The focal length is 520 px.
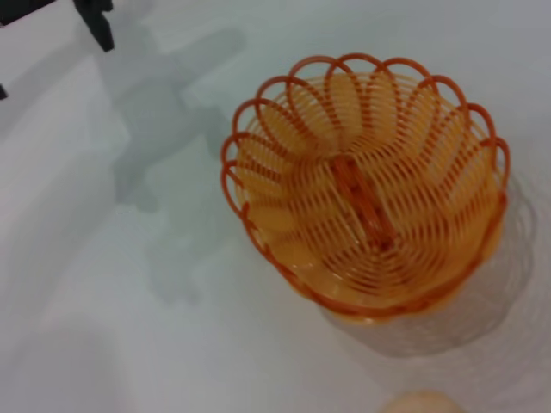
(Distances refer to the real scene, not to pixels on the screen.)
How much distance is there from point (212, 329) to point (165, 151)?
0.17m

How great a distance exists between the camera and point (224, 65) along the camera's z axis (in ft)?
1.55

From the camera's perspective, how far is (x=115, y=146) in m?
0.44

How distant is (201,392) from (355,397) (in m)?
0.08

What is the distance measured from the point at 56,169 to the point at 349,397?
311 mm

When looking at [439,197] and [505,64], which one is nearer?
[439,197]

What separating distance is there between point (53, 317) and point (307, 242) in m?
0.17

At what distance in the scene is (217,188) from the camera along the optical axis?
373 mm

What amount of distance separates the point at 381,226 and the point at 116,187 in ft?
0.72

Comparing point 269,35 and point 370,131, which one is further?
point 269,35

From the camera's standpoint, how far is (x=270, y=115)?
322 mm

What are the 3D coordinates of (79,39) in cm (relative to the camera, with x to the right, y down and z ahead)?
(-22.2, -18.6, 57.9)

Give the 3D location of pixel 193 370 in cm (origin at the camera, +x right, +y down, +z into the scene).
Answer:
(-4.8, 8.8, 28.4)

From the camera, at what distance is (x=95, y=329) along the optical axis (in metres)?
0.32

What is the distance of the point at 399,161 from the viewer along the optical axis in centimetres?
29.6

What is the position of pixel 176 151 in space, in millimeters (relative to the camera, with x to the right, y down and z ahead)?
(-82, -45, 412)

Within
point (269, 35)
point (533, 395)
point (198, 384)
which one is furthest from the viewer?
point (269, 35)

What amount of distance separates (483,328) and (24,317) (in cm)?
27.7

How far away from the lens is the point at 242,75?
18.01 inches

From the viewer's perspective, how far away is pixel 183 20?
0.55 m

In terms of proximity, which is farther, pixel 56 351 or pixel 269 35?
pixel 269 35

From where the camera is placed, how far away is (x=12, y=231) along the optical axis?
1.305ft

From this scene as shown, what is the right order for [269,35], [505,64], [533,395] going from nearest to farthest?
[533,395] → [505,64] → [269,35]
